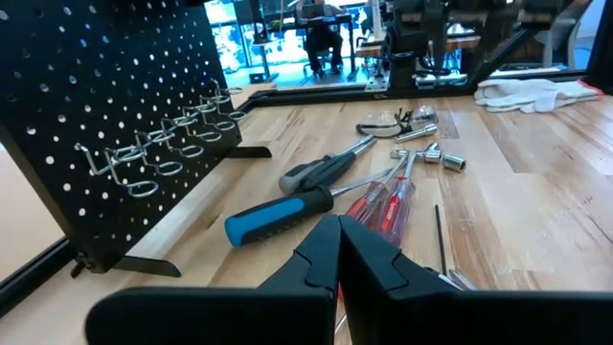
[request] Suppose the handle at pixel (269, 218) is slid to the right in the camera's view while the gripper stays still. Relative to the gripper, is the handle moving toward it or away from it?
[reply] Toward it
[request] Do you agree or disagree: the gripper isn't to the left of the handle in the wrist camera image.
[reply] Agree
